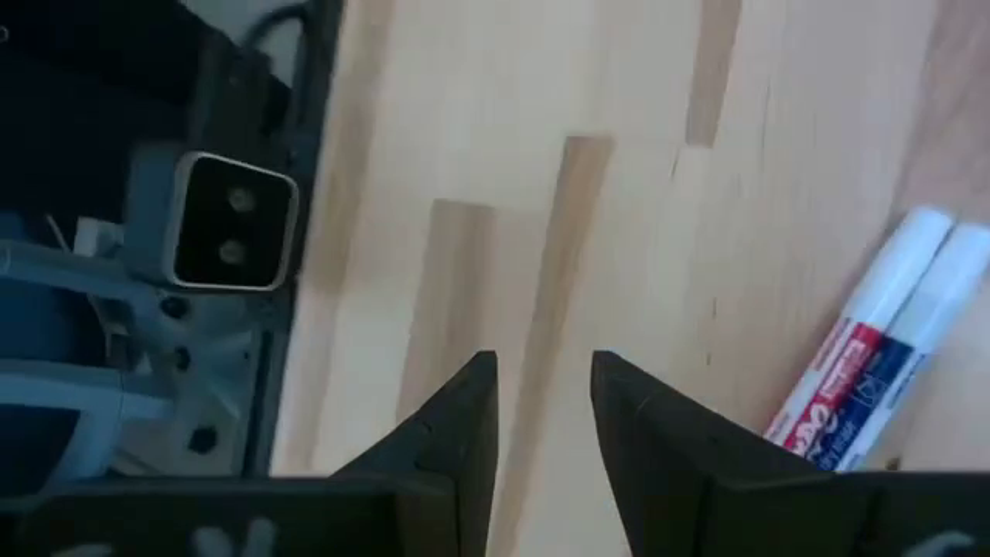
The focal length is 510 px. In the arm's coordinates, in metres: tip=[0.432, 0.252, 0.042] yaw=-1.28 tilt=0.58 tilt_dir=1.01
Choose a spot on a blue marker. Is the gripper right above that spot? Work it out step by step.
Blue marker: pixel (950, 280)
Where the gripper would land: (593, 351)
Error right in the image: about 0.084 m
Error up in the image: about 0.019 m
Image right, in the arm's axes = (cos(yaw), sin(yaw)) = (cos(-1.28), sin(-1.28)) = (0.287, -0.958)
Image up, in the arm's axes = (-sin(yaw), cos(yaw)) = (0.958, 0.287)
Move = error right * image right + error up * image up = 0.084 * (0.287, -0.958) + 0.019 * (0.958, 0.287) = (0.042, -0.075) m
Goal = tip + move = (0.432, 0.252) + (0.042, -0.075) = (0.474, 0.177) m
Length of the move = sqrt(0.042^2 + (-0.075)^2) = 0.086 m
Lined up (within 0.02 m)? 0.086 >= 0.02, so no
